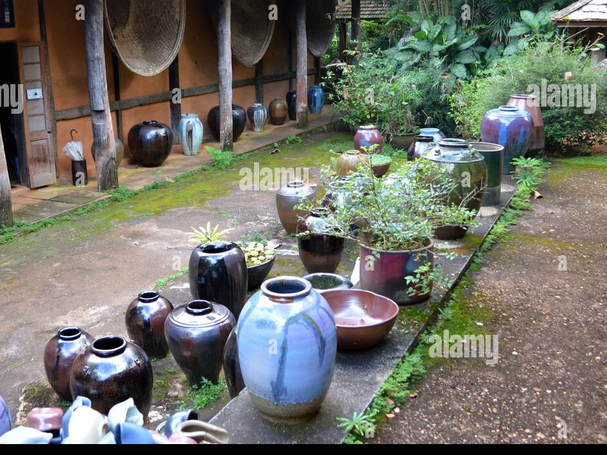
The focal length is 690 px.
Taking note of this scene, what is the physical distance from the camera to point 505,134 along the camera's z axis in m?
8.79

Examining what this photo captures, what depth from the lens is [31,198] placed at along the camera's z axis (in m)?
8.86

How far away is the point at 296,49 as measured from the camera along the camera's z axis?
16.0 metres

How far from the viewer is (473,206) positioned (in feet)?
21.4

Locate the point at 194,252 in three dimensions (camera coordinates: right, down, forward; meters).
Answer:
(-0.82, 0.19, 5.14)

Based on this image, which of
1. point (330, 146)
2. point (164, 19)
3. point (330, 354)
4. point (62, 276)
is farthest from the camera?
point (330, 146)

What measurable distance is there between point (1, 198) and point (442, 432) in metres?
5.72

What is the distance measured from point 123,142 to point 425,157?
5.89m

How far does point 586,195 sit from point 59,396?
6796mm

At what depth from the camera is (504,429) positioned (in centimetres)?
377

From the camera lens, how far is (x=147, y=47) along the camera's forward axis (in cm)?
1032

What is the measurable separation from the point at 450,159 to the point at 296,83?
8.89m

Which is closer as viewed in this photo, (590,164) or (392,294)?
(392,294)

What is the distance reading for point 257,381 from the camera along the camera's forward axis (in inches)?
133

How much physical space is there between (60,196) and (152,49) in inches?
114

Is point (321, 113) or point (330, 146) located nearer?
point (330, 146)

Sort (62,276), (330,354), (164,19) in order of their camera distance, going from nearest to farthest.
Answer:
(330,354)
(62,276)
(164,19)

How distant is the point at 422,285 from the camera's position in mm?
4848

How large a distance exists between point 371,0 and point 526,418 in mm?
18862

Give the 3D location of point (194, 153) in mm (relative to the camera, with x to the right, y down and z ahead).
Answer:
(-1875, -1278, 11777)

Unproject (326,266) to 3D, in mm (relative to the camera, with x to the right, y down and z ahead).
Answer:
(197, 328, 5864)

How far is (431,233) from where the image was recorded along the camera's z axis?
494cm

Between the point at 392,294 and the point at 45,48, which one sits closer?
the point at 392,294
